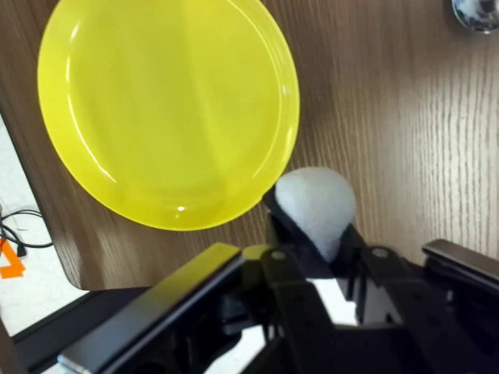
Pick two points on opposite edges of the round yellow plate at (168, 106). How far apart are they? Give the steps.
Actual size ≈ 18.9 cm
Edges: (42, 115), (299, 115)
Apparent size = 299 - 42 = 257 px
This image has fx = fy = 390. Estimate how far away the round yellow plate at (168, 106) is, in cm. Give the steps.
Distance from the camera = focal length * actual size / apparent size = 390 * 18.9 / 257 = 28.7 cm
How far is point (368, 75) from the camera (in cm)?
25.2
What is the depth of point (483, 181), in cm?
26.2
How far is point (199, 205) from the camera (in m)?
0.308
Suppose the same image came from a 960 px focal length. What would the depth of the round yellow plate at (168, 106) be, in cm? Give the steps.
Distance from the camera = focal length * actual size / apparent size = 960 * 18.9 / 257 = 70.6 cm
